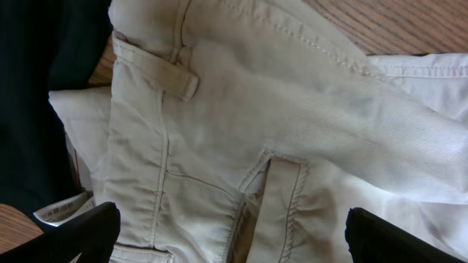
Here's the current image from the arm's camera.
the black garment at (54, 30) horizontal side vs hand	Left.
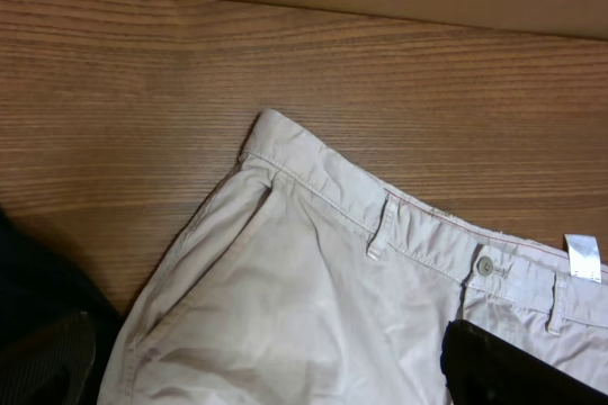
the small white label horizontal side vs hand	Right.
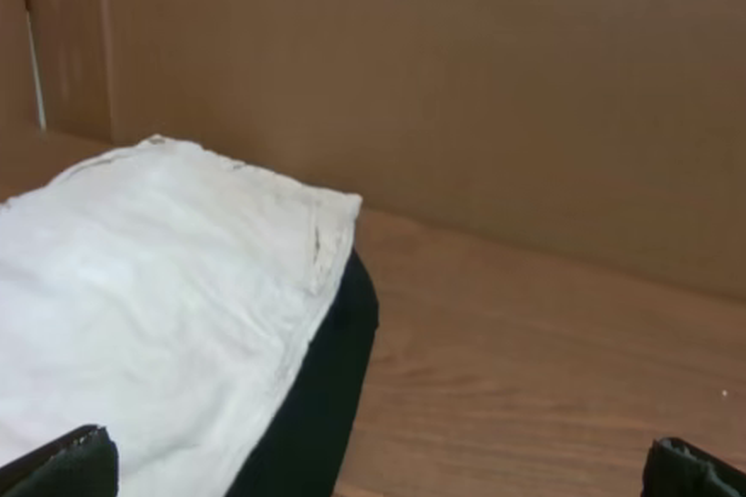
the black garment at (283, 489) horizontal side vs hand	Left.
